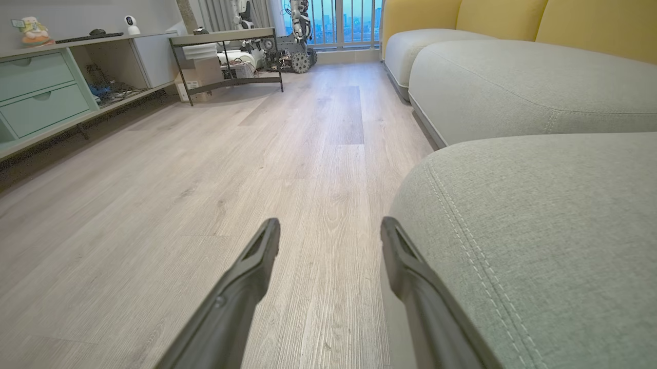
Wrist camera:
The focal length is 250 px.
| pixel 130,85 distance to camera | 1758 mm. |
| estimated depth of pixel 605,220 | 174 mm. |
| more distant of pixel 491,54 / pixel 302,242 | Pixel 491,54. |
